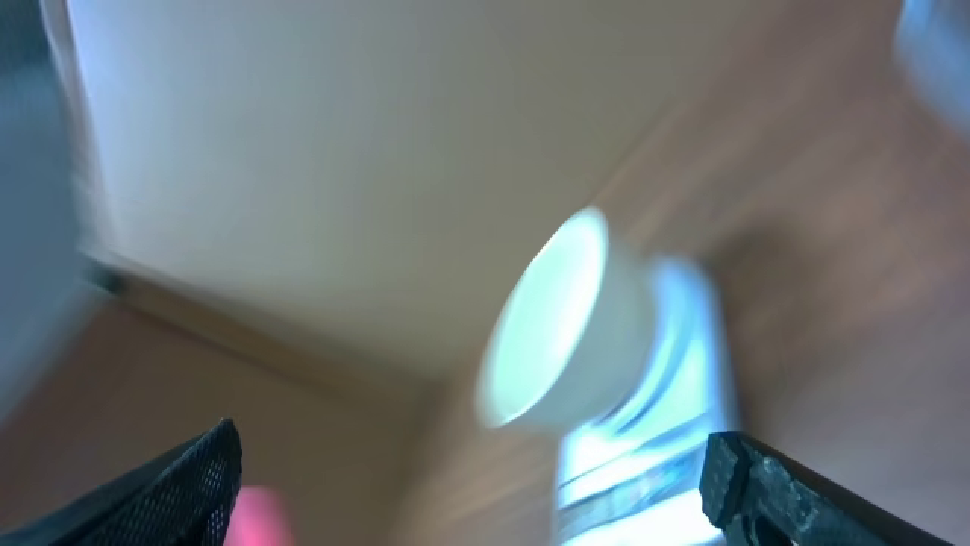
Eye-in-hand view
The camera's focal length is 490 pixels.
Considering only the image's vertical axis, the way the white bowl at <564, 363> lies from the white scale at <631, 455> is up.
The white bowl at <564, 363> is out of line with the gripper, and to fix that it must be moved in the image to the left.
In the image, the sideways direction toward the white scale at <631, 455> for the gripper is right.
